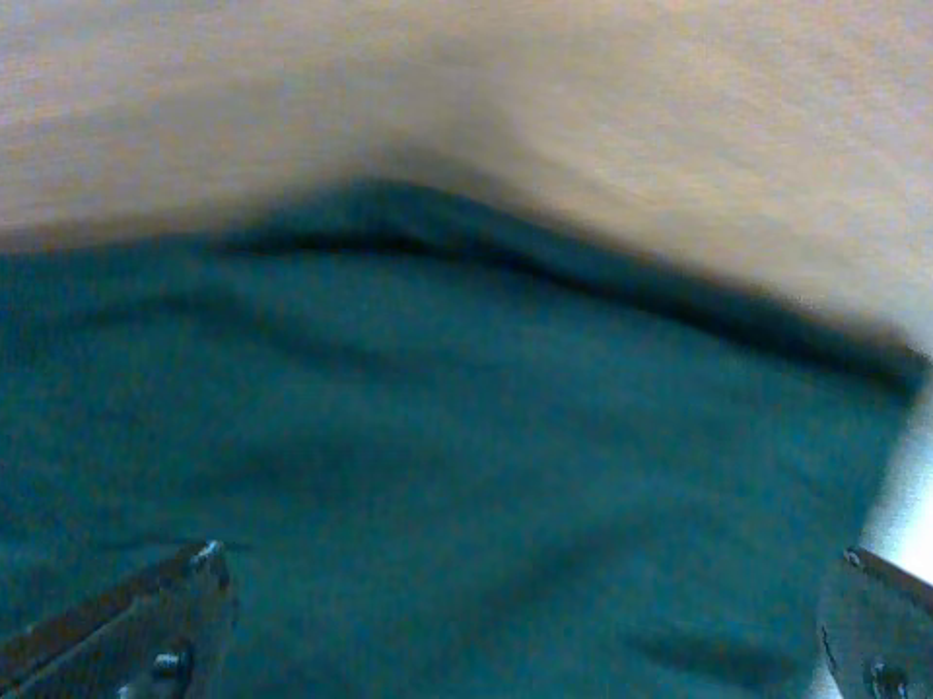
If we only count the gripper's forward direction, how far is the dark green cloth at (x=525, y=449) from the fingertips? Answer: 13.0 centimeters
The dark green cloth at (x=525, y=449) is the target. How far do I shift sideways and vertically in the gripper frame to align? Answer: Left 0.1 centimeters and down 6.4 centimeters
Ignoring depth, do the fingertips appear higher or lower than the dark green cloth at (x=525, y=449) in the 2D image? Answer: Lower
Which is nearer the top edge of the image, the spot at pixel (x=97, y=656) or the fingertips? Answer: The fingertips
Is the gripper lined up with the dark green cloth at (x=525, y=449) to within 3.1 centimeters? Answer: No
